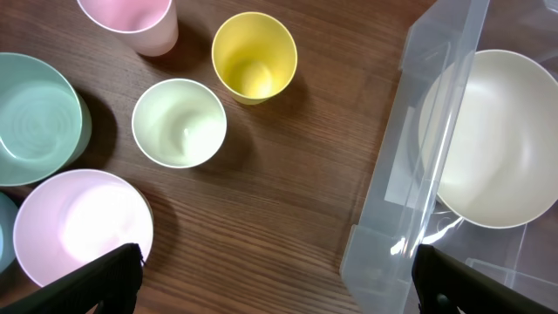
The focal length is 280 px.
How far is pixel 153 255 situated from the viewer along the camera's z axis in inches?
12.36

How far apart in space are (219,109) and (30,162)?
218 mm

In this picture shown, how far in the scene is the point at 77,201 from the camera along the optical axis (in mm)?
301

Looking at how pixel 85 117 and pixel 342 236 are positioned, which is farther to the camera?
pixel 342 236

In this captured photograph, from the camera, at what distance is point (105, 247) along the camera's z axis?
0.306 metres

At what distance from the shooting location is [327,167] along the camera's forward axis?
1.134 ft

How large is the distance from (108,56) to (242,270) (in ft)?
0.934

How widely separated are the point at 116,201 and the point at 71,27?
0.641 ft

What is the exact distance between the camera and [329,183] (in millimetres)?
346

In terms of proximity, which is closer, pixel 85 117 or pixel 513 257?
pixel 85 117

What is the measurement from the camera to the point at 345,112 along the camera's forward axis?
0.350 m

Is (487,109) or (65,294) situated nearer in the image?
(65,294)

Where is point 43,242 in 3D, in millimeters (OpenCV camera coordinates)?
(-234, 83, 277)

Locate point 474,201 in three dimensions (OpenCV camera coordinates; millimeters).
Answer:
(242, 54, 348)

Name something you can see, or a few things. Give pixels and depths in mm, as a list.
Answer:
- pink cup (131,17): 312 mm
- yellow cup (254,57): 325 mm
- pale green cup (179,122): 316 mm
- table (279,283): 335 mm
- pink bowl (78,228): 302 mm
- mint bowl (36,118): 298 mm

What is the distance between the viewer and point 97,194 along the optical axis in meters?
0.305

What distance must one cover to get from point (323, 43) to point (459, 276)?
0.324 m

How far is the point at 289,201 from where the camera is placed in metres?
0.338
